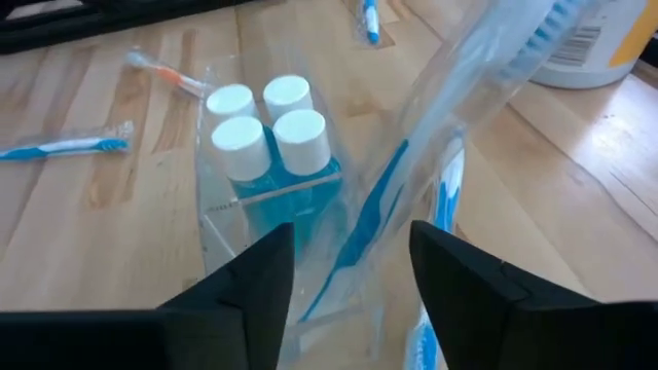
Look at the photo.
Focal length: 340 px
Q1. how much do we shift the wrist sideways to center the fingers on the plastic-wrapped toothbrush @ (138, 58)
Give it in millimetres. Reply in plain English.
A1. The lateral shift required before the jaws line up with the plastic-wrapped toothbrush @ (138, 58) is 235 millimetres left.

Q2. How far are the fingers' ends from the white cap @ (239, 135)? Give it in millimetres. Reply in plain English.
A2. Distance from the claw tips to the white cap @ (239, 135) is estimated at 70 millimetres.

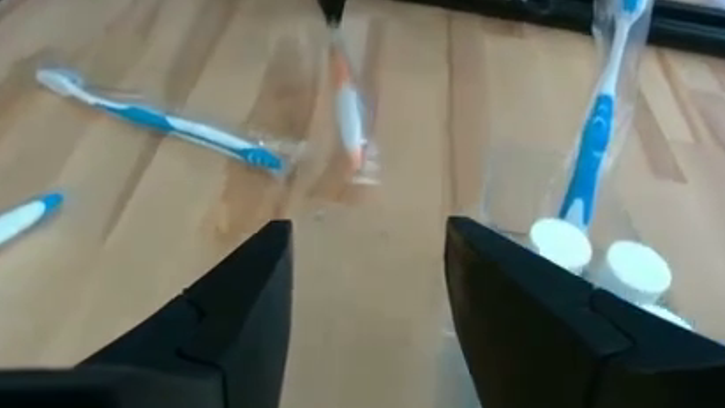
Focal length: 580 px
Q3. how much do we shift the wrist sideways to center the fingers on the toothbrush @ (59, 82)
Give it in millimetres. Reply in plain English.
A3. The lateral shift required before the jaws line up with the toothbrush @ (59, 82) is 189 millimetres left.

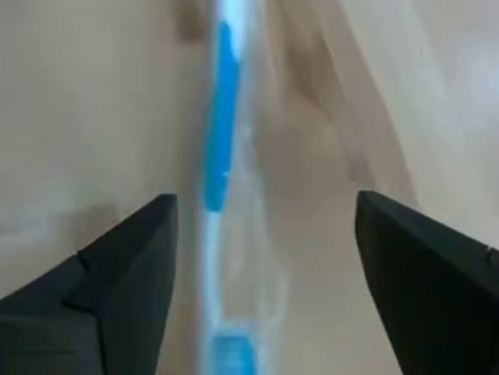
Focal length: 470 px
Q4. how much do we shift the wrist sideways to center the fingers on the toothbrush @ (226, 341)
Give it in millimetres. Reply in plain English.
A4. The lateral shift required before the jaws line up with the toothbrush @ (226, 341) is 12 millimetres left.

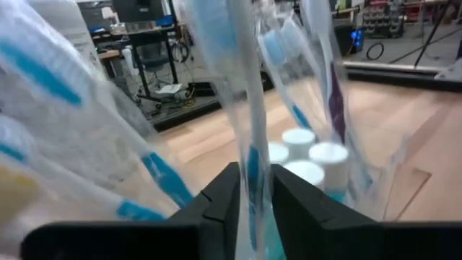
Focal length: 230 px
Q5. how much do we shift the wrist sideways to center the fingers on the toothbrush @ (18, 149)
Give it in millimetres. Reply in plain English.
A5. The lateral shift required before the jaws line up with the toothbrush @ (18, 149) is 71 millimetres left.

